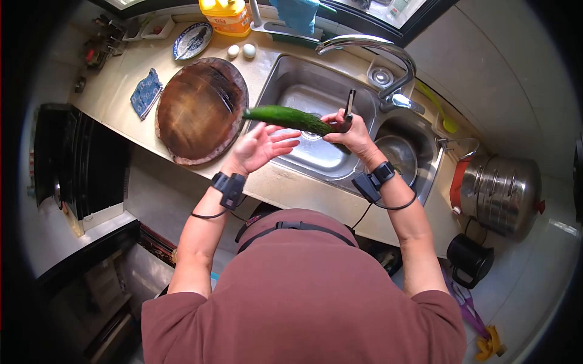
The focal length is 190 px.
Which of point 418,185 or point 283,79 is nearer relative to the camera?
point 283,79

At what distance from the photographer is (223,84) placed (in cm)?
49.4

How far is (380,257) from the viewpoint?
1.22 metres

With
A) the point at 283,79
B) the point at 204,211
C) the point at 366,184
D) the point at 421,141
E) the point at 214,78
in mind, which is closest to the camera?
the point at 204,211

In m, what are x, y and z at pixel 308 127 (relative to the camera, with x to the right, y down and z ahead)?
(0.010, -0.104, 0.356)

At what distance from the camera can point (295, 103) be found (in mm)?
728

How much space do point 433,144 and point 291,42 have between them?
67.4cm

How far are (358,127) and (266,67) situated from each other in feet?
1.26

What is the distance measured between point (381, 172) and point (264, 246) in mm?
268

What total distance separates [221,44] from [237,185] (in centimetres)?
55.6

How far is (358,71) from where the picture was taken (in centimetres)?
53.4

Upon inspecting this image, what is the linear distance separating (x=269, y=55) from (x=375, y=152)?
18.84 inches

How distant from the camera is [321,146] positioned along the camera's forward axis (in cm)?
77.0

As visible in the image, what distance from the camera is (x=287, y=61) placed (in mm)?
550

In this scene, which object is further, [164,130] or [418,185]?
[418,185]

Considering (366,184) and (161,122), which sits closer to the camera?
(366,184)

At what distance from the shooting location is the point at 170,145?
0.52 m

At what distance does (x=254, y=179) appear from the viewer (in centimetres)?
58.3

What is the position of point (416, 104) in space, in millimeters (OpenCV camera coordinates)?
(345, -235, 463)

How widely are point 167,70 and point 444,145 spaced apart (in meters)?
1.14

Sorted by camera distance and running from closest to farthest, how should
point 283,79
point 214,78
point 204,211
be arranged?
point 204,211
point 214,78
point 283,79

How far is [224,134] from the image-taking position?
0.52 m

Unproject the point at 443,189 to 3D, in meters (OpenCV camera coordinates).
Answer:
(0.573, 0.037, 0.611)
